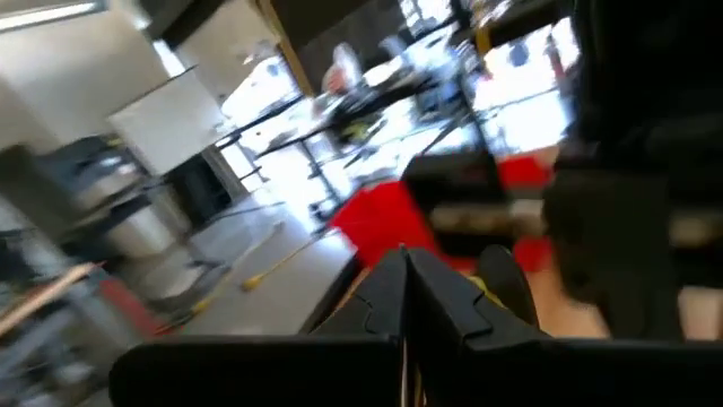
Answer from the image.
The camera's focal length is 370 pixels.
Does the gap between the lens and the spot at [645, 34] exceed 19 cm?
no

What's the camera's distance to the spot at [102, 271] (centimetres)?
Its depth is about 278 cm.

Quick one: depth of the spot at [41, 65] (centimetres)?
Looks like 349 cm.

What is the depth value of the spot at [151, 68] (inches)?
Approximately 155 in.

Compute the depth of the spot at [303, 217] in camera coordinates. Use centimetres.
Roughly 366 cm.

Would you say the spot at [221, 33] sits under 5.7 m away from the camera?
yes

